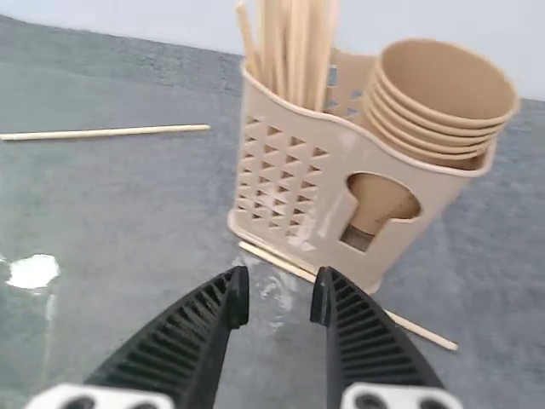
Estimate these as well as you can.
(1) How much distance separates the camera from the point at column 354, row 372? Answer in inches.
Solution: 3.3 in
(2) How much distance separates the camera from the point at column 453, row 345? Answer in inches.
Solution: 11.9 in
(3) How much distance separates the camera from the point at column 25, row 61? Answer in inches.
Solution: 16.6 in
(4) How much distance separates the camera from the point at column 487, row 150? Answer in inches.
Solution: 7.8 in
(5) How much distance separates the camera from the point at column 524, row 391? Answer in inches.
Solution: 11.5 in
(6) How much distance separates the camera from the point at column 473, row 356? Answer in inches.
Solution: 11.9 in
